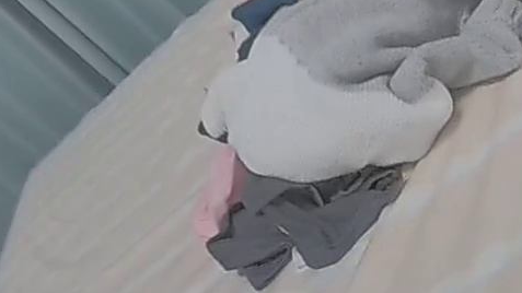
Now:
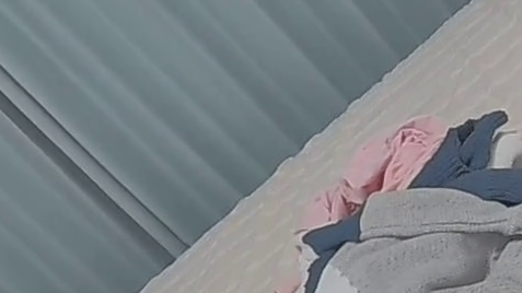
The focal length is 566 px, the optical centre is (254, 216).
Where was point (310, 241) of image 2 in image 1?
[241, 16]
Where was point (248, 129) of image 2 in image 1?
out of view
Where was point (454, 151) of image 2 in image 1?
out of view
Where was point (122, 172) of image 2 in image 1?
out of view
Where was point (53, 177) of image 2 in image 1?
out of view
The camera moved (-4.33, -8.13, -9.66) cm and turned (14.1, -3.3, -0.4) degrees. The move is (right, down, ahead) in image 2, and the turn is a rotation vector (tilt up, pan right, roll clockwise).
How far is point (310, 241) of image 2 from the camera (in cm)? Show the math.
In image 1: (241, 16)
Lens distortion: too large to triangulate
Depth by eye: about 61.2 cm
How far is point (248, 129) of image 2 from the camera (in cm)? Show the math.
In image 1: out of view, so can't triangulate
Depth by eye: about 151.7 cm
